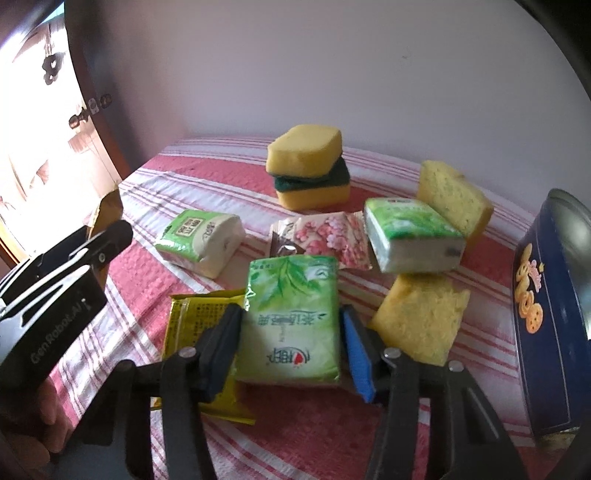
<question>depth from camera for the pink flowered sachet at column 332, row 236
(Unit: mm) No need to be exact.</question>
<answer>140 mm</answer>
<question>If you measured from the camera, would point column 448, row 251 or point column 129, row 313 be closer?</question>
<answer>point column 448, row 251</answer>
<question>Guess how far the green tissue pack at column 292, row 288 is from the lens. (Unit: mm) No need to be exact.</question>
<answer>112 mm</answer>
<question>Give me the depth of point column 441, row 218. (Unit: mm) No need to be exact.</question>
<answer>115 mm</answer>
<question>How much is the distance from the green tissue pack at column 292, row 288 to the pink flowered sachet at column 332, row 236? (Unit: mm) No need to be exact.</question>
<answer>47 mm</answer>
